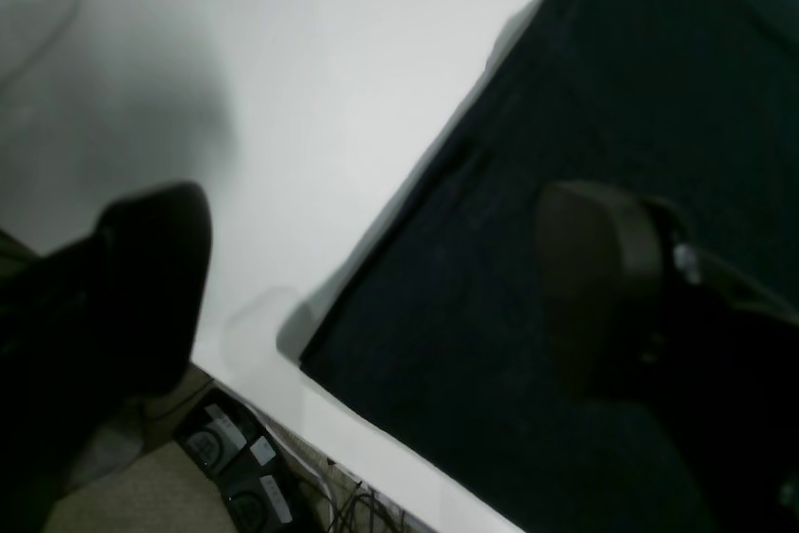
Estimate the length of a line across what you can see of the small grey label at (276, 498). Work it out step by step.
Real size ~ 7.9 cm
Opposite edges: (265, 475), (288, 521)
Size in the image = sqrt((288 - 265)**2 + (521 - 475)**2) = 51 px
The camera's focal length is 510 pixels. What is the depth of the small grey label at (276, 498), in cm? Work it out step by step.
Distance = focal length * real size / size in the image = 510 * 7.9 / 51 = 79.0 cm
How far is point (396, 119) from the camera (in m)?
0.253
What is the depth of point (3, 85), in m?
0.244
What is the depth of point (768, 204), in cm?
26.3
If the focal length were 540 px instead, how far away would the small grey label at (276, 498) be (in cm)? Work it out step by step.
Distance = focal length * real size / size in the image = 540 * 7.9 / 51 = 83.6 cm
